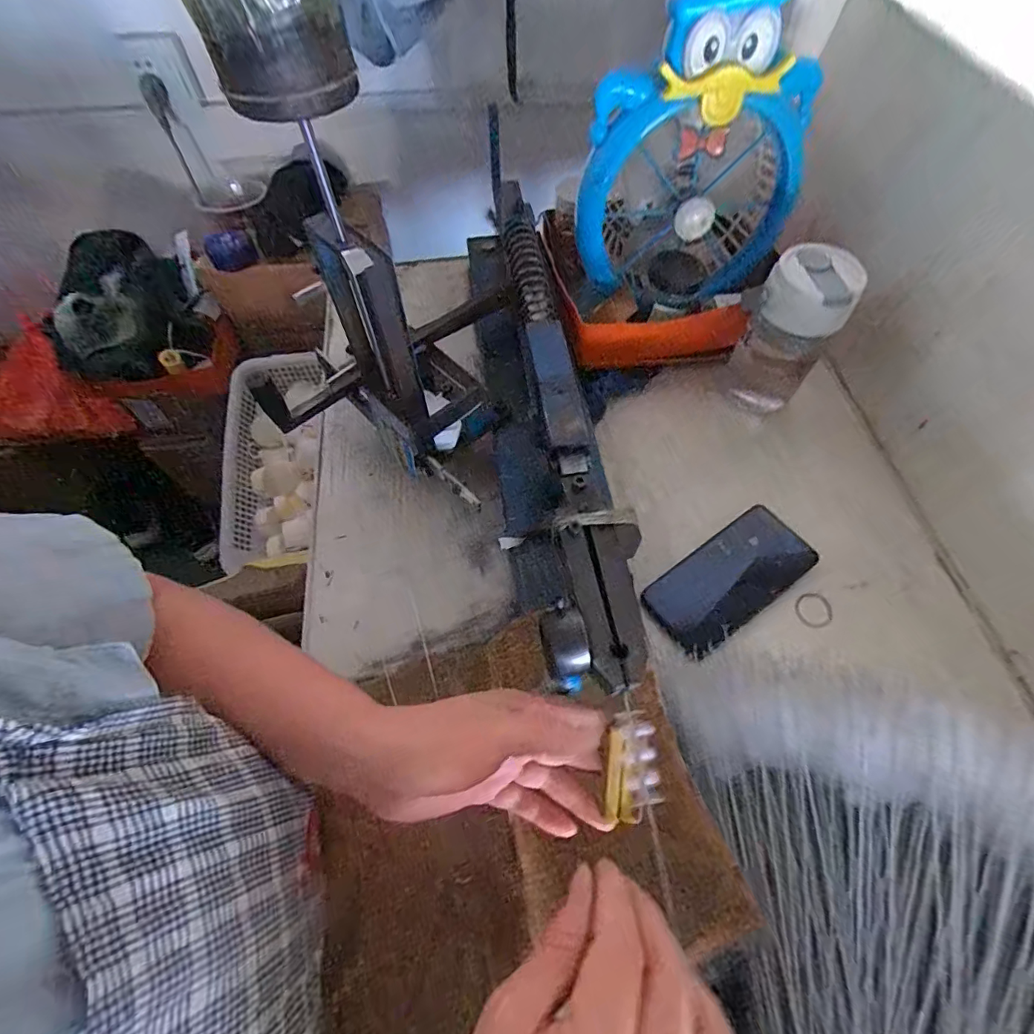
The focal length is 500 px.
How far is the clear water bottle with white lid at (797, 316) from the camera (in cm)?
51.3
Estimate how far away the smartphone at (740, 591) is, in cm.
47.2
